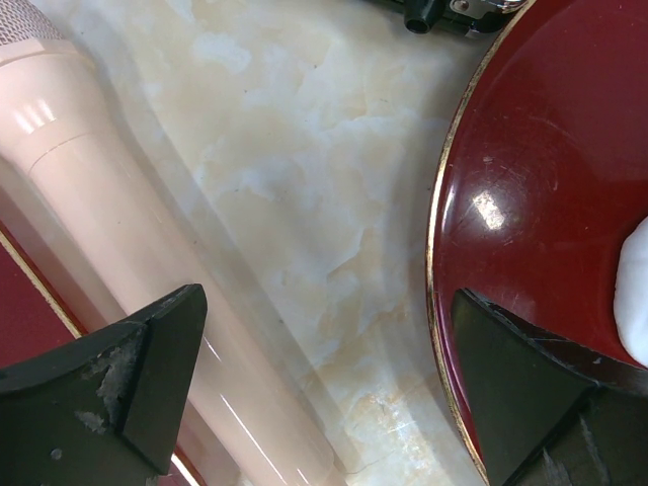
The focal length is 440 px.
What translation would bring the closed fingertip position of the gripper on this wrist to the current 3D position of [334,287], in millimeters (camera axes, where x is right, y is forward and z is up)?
(4, 38, 0)

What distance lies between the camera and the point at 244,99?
189mm

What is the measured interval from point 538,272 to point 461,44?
0.105 metres

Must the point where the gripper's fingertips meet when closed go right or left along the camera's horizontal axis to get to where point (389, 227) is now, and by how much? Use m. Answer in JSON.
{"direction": "right", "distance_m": 0.028}

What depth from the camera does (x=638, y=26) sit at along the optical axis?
0.189m

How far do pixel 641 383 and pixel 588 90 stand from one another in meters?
0.160

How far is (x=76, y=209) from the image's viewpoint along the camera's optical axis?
0.151m

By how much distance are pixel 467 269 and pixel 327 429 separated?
90mm

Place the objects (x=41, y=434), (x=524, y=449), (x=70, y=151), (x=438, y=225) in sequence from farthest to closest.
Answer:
1. (x=438, y=225)
2. (x=70, y=151)
3. (x=524, y=449)
4. (x=41, y=434)

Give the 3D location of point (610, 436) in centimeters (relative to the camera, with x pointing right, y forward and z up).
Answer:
(4.3, 6.5, -2.9)

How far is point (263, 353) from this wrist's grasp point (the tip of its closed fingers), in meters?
0.045

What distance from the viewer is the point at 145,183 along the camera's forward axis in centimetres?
16.8

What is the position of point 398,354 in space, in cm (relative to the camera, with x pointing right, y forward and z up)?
(3.2, 18.7, -4.8)

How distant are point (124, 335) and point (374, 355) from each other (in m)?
0.115

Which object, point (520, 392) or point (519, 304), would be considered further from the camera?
point (519, 304)

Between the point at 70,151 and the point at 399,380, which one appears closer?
the point at 70,151

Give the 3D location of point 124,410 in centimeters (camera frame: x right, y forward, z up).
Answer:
(-4.3, 9.2, -3.6)

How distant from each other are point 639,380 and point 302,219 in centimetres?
13.5

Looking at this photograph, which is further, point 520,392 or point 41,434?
point 520,392

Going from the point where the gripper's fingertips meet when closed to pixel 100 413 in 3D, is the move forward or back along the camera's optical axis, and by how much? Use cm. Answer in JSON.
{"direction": "back", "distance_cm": 6.6}

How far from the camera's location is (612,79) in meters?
0.188

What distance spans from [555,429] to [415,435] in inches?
4.62

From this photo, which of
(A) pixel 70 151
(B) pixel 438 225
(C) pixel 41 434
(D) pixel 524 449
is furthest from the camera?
(B) pixel 438 225

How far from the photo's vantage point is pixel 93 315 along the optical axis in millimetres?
184

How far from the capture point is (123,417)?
0.092 meters

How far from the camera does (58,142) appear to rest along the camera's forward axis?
15.0cm

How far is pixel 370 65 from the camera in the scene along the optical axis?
0.622ft
